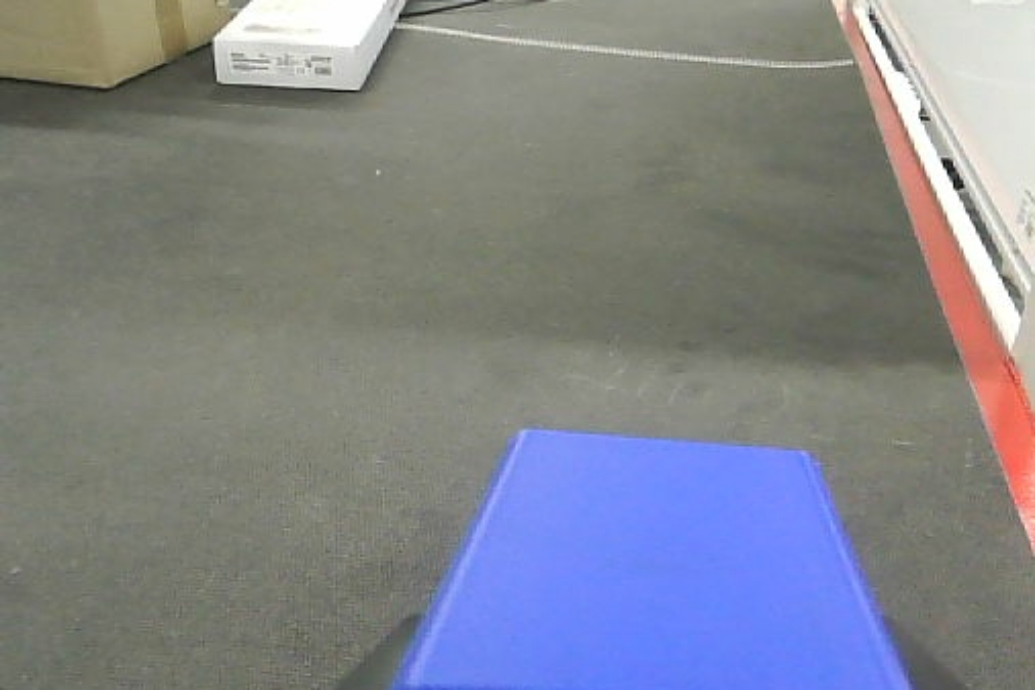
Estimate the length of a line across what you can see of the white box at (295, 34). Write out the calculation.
Actual size ≈ 18.9 cm
Endpoints: (219, 34), (389, 34)
Size in the image = 389 - 219 = 170 px
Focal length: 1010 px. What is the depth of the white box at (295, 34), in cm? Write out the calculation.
Distance from the camera = focal length · actual size / size in the image = 1010 · 18.9 / 170 = 112.3 cm
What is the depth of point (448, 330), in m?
0.647
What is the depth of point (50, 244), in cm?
70.2
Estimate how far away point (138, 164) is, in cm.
83.1
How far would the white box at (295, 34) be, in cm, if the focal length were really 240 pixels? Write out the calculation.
Distance from the camera = focal length · actual size / size in the image = 240 · 18.9 / 170 = 26.7 cm
